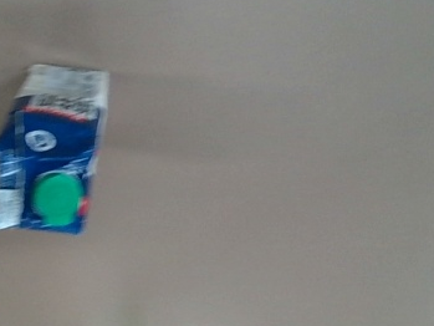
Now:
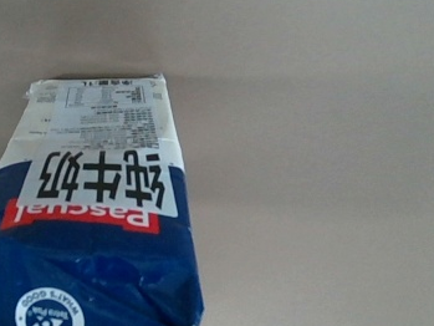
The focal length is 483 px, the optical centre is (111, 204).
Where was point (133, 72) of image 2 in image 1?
[90, 67]
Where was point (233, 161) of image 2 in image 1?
[142, 123]
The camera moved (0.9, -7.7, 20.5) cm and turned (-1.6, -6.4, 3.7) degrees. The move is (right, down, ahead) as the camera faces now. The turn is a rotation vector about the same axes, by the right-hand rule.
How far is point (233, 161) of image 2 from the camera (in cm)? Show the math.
In image 1: (142, 123)
Lens distortion: small
With the camera's turn undone = (142, 123) rotated by (1.6, 6.4, -3.7) degrees = (191, 104)
Disparity in y = 104 - 161 = -57 px
Pixels from centre = 104 - 204 = -100 px
Depth = (focal length × move down - pixels from centre × move ahead) / disparity = (483 × (-7.7) - (-100) × 20.5) / (-57) = (-3719.1 - (-2050)) / (-57) = -1669.1 / (-57) = 29.3 cm
